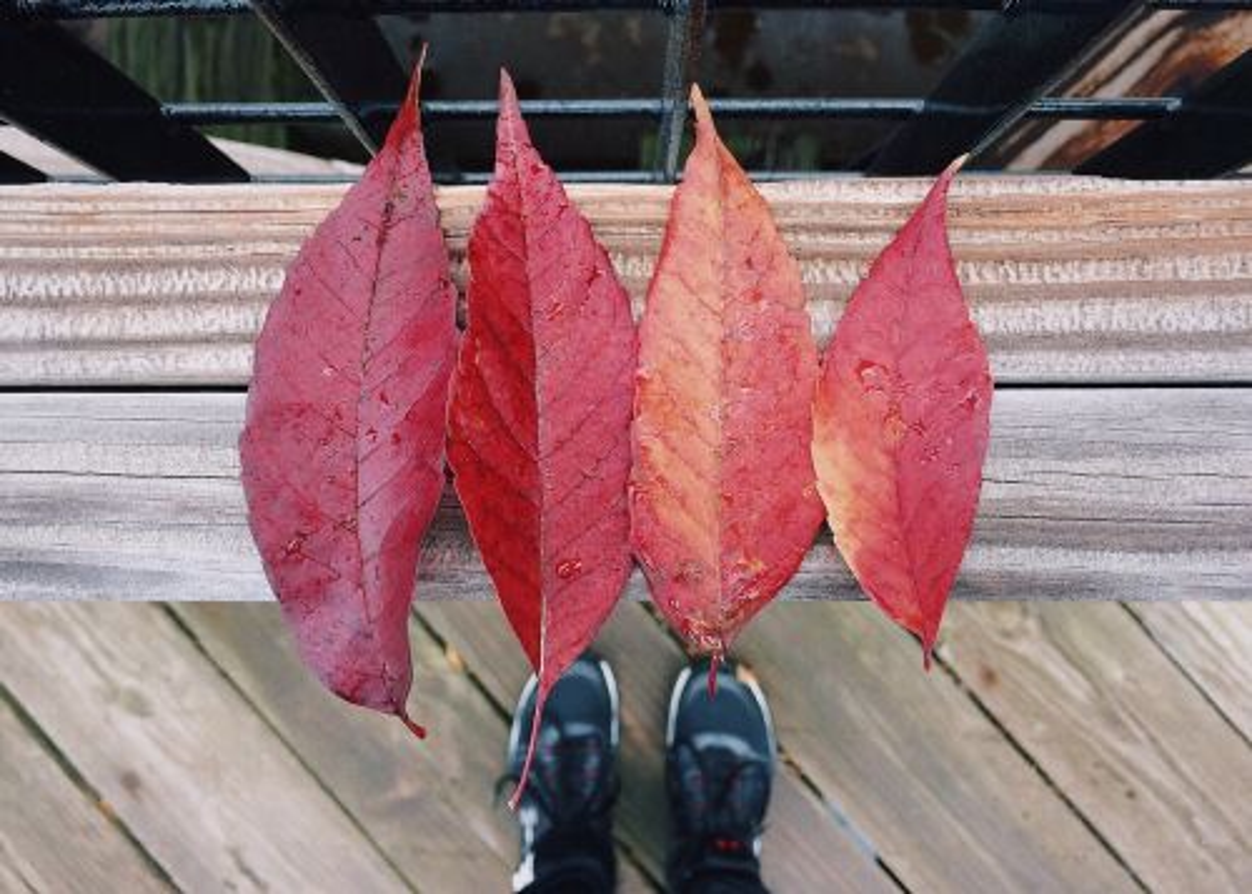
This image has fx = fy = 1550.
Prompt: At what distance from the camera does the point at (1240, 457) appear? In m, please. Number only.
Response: 0.98

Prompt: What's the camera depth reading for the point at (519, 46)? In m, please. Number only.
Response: 1.58

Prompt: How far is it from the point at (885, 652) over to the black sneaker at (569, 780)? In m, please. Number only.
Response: 0.32

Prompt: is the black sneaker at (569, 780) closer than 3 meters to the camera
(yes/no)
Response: Yes.

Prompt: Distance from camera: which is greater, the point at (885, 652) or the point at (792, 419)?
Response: point at (885, 652)

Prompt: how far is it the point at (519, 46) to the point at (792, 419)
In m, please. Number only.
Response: 0.81

